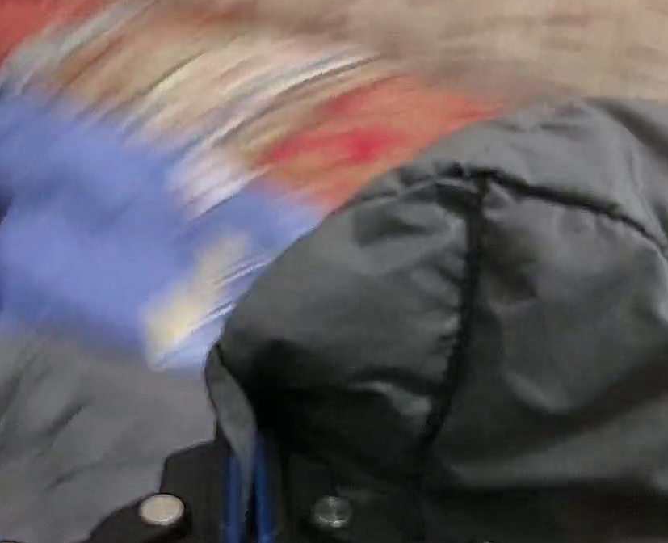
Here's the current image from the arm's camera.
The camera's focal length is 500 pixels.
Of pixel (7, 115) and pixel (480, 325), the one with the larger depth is pixel (7, 115).
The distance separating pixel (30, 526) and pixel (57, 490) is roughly 2.9 centimeters.
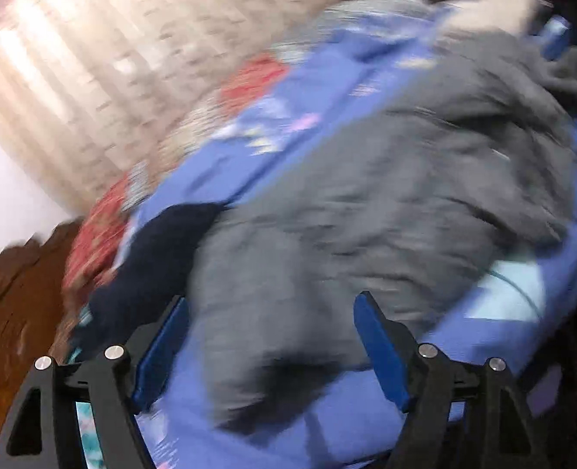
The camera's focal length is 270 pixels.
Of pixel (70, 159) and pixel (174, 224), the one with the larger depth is pixel (70, 159).
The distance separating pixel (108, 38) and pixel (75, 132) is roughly 56.5 centimeters.
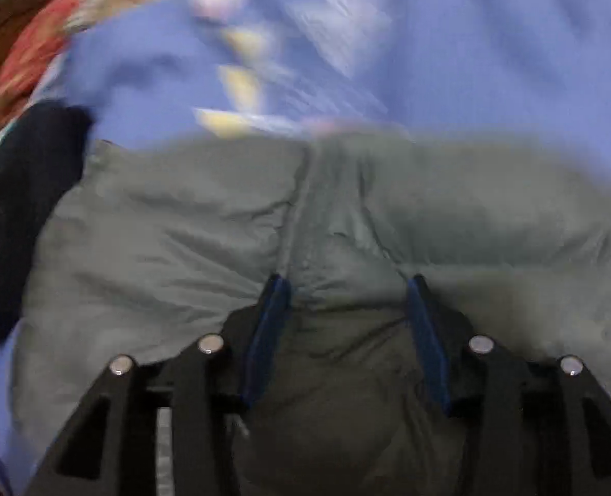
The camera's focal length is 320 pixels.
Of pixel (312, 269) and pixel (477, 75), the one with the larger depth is pixel (477, 75).
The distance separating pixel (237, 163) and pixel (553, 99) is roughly 20.4 centimeters.
